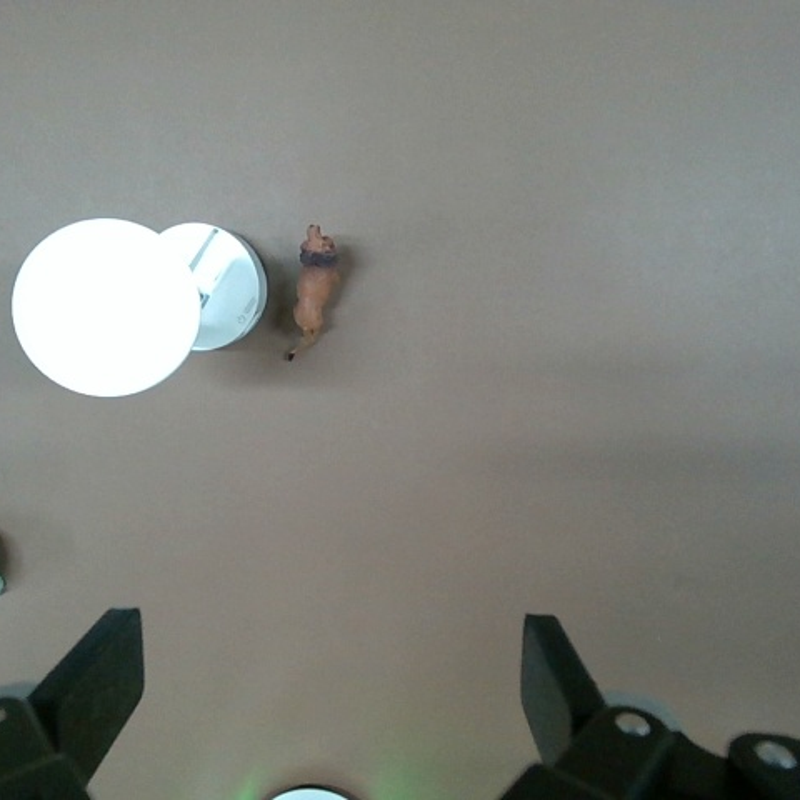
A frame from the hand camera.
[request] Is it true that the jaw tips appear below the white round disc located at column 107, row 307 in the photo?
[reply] Yes.
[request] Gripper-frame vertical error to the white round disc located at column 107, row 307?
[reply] Move the gripper 10.4 cm up.
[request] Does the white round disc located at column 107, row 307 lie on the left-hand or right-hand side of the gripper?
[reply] Left, as far as I can tell.
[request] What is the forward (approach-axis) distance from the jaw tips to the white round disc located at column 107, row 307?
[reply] About 26.3 cm along the axis.
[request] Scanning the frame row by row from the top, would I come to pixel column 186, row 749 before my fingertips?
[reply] No.
